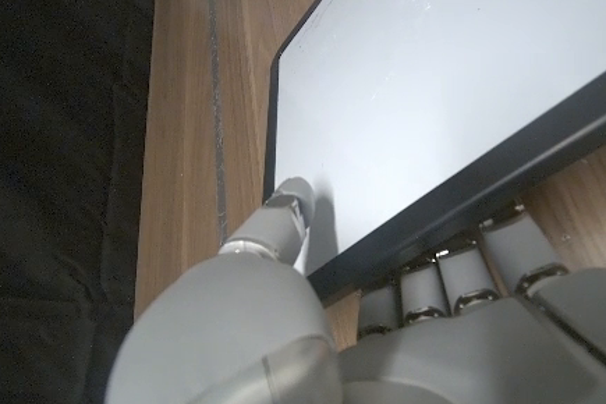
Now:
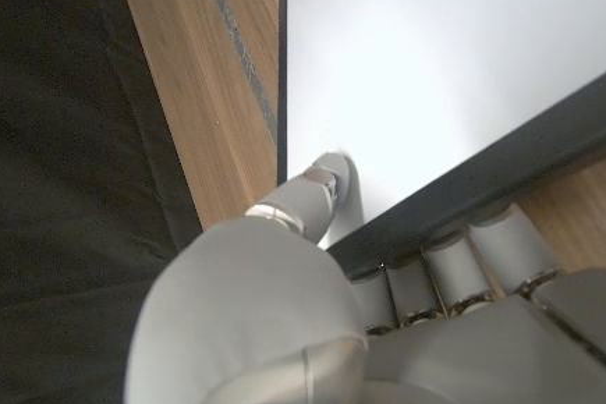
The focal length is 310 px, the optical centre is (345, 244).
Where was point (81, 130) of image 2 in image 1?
[55, 142]
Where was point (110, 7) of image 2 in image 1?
[134, 57]
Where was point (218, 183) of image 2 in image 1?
[164, 227]
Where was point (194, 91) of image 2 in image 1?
[173, 143]
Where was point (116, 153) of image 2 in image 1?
[80, 172]
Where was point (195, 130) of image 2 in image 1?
[163, 175]
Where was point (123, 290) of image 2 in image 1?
[20, 304]
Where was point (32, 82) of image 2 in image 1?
[28, 91]
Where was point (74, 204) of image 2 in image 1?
[12, 205]
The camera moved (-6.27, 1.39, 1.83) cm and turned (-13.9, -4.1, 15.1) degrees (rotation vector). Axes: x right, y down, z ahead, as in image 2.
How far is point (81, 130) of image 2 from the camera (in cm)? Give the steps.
Match in image 1: (55, 142)
Lens distortion: small, but non-square pixels can throw off triangulation
Depth by eye ≈ 46.3 cm
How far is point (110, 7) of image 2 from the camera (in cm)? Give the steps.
Match in image 1: (134, 57)
Lens distortion: small, but non-square pixels can throw off triangulation
Depth by eye ≈ 56.5 cm
